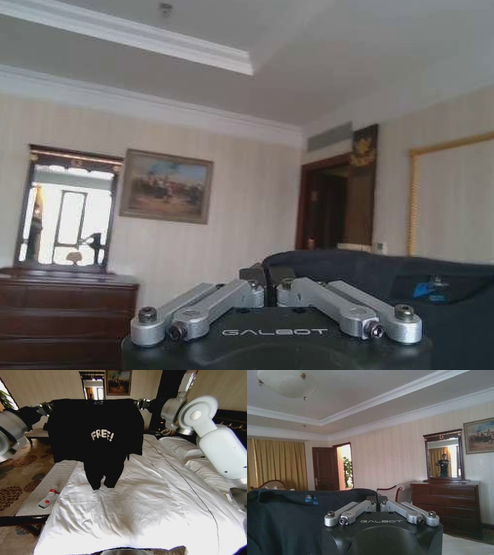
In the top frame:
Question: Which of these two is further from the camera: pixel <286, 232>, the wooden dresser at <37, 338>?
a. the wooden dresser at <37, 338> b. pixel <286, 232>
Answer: b. pixel <286, 232>

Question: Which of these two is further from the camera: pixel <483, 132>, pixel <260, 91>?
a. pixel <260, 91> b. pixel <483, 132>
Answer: a. pixel <260, 91>

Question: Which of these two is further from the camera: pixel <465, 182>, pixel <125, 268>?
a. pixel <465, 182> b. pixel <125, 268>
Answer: b. pixel <125, 268>

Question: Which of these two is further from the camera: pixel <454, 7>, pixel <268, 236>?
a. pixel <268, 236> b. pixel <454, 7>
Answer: a. pixel <268, 236>

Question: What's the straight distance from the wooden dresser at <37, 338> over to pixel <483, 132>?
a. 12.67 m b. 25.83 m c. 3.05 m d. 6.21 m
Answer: c. 3.05 m

